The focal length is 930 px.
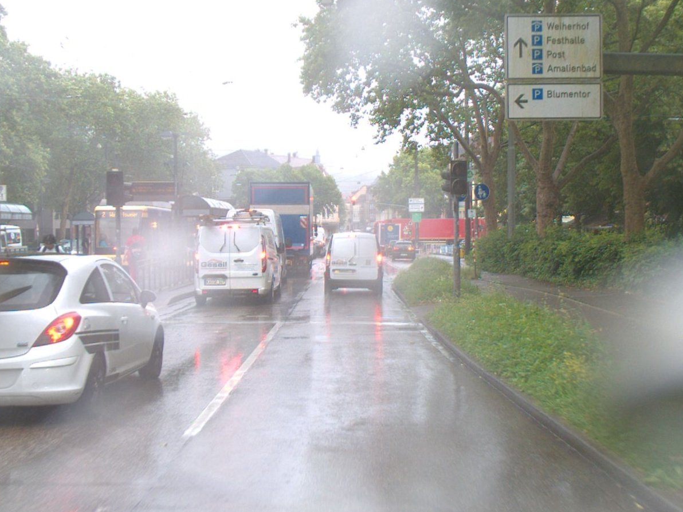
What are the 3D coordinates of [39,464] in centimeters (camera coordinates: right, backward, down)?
(-244, -759, 161)

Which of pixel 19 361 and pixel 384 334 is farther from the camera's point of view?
pixel 384 334

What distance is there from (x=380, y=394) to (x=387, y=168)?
8.02 meters

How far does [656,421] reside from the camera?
281 inches

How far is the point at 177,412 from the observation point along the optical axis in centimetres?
922

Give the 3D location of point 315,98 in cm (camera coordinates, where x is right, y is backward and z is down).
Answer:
(-110, -3847, -625)

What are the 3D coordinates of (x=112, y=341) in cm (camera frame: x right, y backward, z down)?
(-209, -850, 74)

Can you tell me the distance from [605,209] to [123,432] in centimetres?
1170

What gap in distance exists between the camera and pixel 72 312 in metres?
7.92

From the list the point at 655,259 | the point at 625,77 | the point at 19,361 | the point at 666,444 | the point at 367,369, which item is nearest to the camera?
the point at 666,444

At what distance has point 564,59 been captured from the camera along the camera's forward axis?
1733 cm

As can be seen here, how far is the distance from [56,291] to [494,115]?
11.5 m

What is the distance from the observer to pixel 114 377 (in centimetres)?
865

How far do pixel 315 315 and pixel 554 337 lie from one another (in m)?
27.8

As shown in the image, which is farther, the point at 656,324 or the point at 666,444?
the point at 656,324

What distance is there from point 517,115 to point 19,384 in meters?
11.9

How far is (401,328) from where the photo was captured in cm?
1802

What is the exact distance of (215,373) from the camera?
22.9 metres

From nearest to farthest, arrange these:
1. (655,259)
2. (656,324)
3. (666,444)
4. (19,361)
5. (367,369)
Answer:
1. (666,444)
2. (19,361)
3. (656,324)
4. (655,259)
5. (367,369)

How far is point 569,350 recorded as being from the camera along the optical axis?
423 inches

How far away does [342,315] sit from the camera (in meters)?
26.9

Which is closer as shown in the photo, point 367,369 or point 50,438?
point 50,438

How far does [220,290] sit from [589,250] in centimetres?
1047
